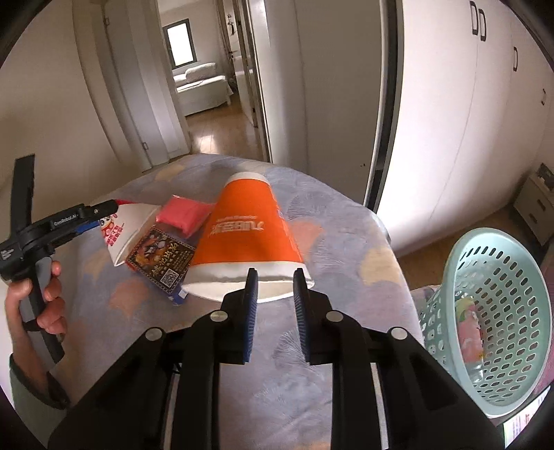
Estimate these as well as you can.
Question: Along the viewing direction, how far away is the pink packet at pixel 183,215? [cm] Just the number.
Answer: 22.5

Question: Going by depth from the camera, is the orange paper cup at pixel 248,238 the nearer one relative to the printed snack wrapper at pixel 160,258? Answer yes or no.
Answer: yes

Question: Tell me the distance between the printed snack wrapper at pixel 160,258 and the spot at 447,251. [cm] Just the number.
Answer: 131.2

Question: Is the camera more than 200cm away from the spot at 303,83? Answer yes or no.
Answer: no

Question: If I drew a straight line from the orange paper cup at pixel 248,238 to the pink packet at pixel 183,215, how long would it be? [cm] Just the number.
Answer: 11.2

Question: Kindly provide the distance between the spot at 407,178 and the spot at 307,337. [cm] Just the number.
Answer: 59.0

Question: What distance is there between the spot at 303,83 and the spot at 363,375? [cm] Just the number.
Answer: 100.6

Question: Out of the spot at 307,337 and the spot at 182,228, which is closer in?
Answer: spot at 307,337

